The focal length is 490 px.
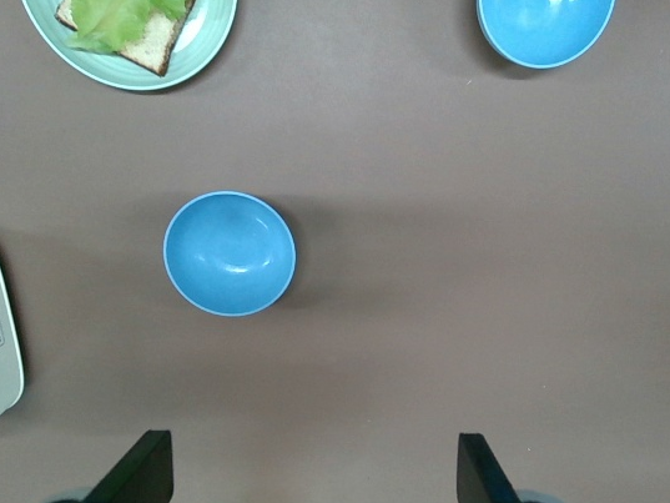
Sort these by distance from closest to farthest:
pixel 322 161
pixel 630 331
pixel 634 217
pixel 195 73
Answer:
1. pixel 195 73
2. pixel 322 161
3. pixel 634 217
4. pixel 630 331

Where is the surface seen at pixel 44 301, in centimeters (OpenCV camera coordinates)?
(-33.2, 5.7, 55.6)

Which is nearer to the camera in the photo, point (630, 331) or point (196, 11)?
point (196, 11)

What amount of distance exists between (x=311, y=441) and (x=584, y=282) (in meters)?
0.399

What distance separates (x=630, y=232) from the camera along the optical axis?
0.568 m

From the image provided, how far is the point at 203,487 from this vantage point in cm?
63.5

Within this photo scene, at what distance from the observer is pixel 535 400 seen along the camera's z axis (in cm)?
62.4

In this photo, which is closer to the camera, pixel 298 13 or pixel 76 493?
pixel 298 13

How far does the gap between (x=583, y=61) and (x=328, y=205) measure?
31.5 cm

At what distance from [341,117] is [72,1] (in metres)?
0.270

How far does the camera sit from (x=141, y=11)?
18.06 inches

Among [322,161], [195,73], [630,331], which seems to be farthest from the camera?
[630,331]

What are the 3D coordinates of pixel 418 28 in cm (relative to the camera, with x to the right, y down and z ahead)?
(8.6, -23.0, 49.7)

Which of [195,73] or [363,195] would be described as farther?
[363,195]

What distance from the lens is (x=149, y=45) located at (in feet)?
1.556

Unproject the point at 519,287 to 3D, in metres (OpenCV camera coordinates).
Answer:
(0.225, 0.044, 0.581)

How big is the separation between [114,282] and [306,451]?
32.0cm

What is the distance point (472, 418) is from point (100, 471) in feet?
1.596

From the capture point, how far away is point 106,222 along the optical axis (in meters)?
0.536

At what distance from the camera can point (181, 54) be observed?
48.8 cm

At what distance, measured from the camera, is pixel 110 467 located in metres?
0.620

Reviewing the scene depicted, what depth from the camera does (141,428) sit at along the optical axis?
0.607 meters

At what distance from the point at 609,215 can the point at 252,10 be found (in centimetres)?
45.8
